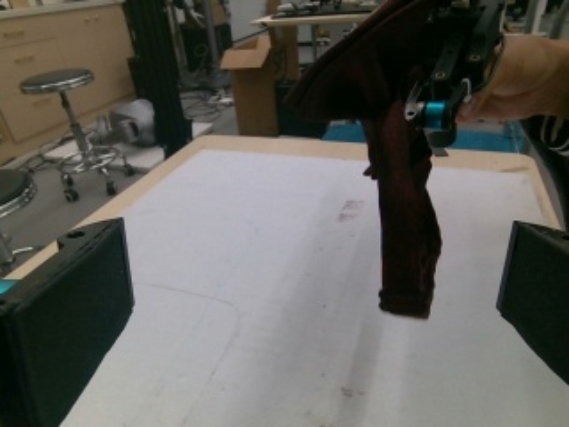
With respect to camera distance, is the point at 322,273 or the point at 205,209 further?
the point at 205,209

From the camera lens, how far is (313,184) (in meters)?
0.547

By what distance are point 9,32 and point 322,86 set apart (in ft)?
9.890

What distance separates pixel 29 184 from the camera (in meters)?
1.091

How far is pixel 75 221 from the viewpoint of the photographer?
5.788 ft

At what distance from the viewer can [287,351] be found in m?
0.308

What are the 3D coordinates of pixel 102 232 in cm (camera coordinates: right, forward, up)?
(-3.9, 8.1, -0.4)

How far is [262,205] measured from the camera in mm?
504

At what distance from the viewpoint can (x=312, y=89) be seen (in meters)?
0.137

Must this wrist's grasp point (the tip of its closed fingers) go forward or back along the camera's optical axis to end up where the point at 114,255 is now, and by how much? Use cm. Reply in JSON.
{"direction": "back", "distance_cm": 3.0}

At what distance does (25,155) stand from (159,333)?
279.3cm

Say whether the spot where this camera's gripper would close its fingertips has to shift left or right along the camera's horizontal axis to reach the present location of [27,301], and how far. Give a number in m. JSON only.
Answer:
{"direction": "left", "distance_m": 0.045}

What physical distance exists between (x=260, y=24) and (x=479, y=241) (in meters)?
1.896

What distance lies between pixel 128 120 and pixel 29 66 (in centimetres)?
89.3

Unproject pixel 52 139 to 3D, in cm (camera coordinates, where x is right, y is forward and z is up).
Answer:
(-166.7, 270.2, 53.0)

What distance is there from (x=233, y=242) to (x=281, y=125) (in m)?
2.074

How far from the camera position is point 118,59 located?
315.5 cm

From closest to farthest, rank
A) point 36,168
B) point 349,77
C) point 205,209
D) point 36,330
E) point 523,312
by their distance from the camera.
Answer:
point 36,330, point 523,312, point 349,77, point 205,209, point 36,168

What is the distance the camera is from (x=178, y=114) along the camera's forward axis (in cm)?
149.7

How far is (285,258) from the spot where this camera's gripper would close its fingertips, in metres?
0.298

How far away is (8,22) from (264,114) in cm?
169.5

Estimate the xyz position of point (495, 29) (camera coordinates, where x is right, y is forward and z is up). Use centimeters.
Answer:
(12.4, 22.8, 10.9)

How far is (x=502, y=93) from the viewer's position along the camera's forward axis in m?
0.281

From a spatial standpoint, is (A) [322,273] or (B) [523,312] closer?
(B) [523,312]

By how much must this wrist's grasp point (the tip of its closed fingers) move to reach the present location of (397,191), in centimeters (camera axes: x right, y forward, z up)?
(3.4, 3.2, 1.4)

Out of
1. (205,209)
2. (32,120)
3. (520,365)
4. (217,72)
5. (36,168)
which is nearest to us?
(520,365)

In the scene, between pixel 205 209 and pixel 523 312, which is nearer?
pixel 523 312
